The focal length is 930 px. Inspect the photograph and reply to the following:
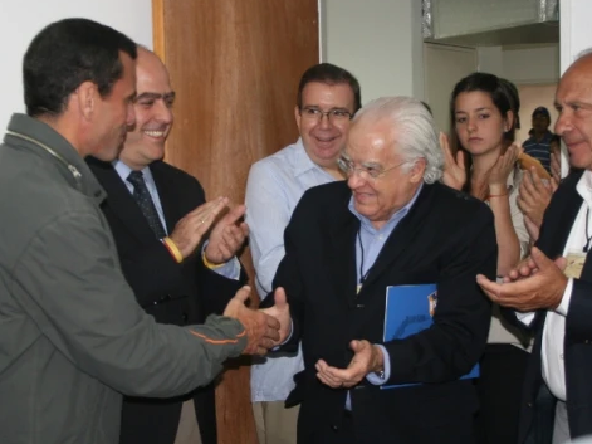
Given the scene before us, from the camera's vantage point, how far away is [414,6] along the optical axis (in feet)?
26.7

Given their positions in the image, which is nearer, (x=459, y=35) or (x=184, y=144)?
(x=184, y=144)

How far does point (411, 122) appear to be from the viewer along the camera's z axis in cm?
258

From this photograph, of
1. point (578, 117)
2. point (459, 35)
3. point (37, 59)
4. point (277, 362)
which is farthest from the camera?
point (459, 35)

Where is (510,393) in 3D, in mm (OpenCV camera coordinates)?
(800, 637, 3499)

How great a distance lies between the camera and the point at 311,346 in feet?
8.63

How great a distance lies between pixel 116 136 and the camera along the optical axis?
2.14 m

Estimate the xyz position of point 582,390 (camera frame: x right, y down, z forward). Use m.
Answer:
(0.70, 0.41, 2.30)

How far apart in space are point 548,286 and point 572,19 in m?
1.82

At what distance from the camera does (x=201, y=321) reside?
2797 millimetres

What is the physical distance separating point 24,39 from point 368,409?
150 cm

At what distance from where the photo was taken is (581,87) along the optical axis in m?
2.45

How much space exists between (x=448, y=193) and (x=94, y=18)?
1.34 metres

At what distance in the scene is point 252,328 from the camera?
2378 mm

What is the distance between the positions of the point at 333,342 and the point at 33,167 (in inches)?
40.5

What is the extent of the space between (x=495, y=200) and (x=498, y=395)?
2.40 feet

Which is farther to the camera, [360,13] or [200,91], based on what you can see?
[360,13]

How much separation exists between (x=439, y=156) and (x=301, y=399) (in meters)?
0.80

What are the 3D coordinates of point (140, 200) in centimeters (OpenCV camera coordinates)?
(-45, -6, 270)

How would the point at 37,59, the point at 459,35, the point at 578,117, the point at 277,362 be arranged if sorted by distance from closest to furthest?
the point at 37,59
the point at 578,117
the point at 277,362
the point at 459,35

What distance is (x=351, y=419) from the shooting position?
2522 mm

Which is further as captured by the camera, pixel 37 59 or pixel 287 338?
pixel 287 338

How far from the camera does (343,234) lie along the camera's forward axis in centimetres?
265
